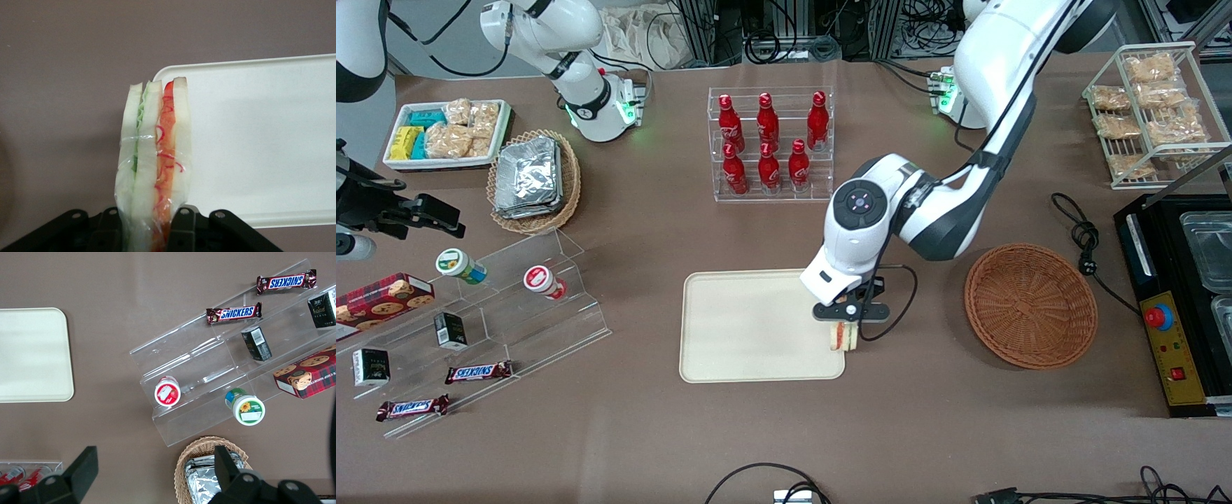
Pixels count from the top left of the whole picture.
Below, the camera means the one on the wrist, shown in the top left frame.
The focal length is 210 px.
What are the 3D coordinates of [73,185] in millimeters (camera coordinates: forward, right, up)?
(344, -159, -101)

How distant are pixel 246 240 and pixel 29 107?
0.368 meters

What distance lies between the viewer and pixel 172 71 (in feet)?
1.052

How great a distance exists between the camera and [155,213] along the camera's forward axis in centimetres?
11.1

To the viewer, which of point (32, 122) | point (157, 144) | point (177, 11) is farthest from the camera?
point (32, 122)

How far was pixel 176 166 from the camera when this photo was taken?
4.74 inches

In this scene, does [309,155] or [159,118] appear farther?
[309,155]

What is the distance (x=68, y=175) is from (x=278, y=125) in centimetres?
35.2

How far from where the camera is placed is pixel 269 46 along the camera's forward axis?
31.4cm

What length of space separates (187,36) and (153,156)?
0.252 m

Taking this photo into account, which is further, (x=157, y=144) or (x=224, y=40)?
(x=224, y=40)

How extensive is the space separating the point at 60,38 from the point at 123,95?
0.133m

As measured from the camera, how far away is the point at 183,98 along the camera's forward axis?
157 millimetres

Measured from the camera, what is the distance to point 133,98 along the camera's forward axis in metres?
0.165

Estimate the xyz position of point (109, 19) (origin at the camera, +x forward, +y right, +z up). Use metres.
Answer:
(0.321, -0.091, 0.166)

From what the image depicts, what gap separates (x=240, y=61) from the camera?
0.314 m

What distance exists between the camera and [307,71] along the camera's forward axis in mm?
315
